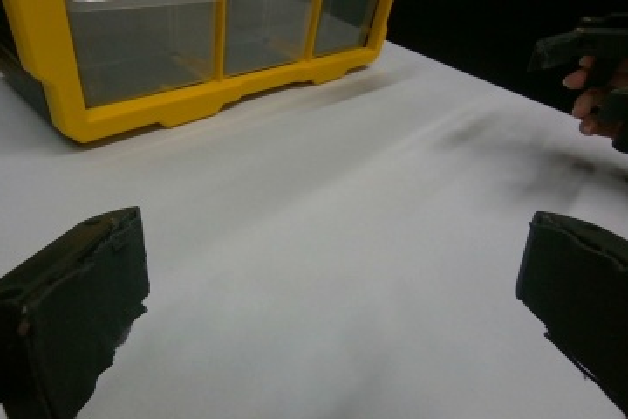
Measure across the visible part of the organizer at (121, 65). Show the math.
Physical size ≈ 33.6 cm
Opposite edges: (2, 71), (348, 71)
Apparent size = 348 - 2 = 346 px
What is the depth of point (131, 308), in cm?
8.4
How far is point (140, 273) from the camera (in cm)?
8.7
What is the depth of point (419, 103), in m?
0.439
